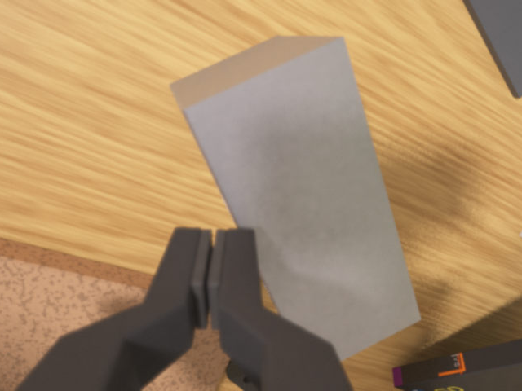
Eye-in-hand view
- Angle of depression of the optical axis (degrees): 64
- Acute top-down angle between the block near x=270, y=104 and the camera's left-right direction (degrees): 68
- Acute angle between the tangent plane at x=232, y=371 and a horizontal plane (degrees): 0
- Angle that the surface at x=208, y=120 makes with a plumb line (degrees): 90
